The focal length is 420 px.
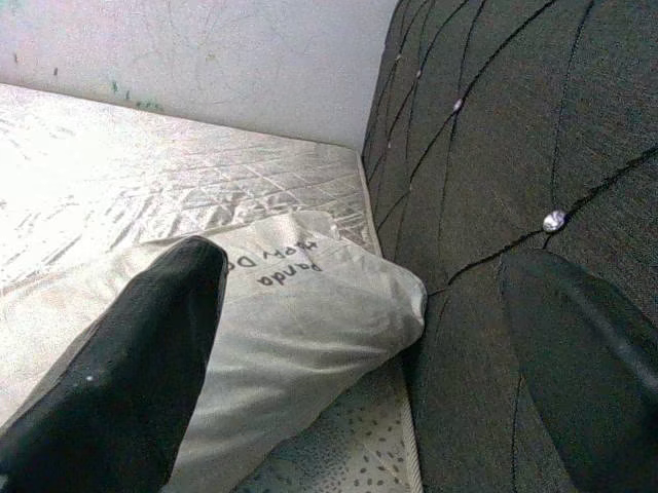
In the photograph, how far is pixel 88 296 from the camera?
1.375ft

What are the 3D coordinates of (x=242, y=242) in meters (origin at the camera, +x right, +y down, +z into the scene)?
(-0.113, 0.001, 0.540)

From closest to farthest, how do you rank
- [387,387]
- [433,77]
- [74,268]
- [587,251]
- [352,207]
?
[587,251]
[74,268]
[387,387]
[433,77]
[352,207]

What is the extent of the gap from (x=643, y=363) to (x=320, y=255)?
1.576 feet

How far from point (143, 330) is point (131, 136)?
1.28m

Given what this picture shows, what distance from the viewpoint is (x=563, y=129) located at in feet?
1.07

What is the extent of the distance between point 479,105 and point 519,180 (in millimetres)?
159

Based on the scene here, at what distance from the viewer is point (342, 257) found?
1.791 ft

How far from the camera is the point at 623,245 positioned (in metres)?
0.25

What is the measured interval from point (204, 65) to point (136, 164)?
0.48m

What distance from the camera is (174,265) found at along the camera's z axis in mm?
77

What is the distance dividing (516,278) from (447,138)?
1.723 feet

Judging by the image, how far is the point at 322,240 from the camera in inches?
22.36

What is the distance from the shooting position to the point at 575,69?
1.078ft

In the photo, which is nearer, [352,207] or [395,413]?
[395,413]

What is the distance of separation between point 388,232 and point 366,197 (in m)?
0.29

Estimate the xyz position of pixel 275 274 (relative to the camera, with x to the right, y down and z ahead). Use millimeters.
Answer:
(-63, 37, 485)

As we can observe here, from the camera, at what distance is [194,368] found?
3.11 inches

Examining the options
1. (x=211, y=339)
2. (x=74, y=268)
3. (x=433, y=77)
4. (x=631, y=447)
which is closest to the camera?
(x=631, y=447)

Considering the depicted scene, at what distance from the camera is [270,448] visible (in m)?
0.42

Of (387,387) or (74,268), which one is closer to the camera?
(74,268)

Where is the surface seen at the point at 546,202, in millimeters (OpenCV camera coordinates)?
(172, -32, 332)
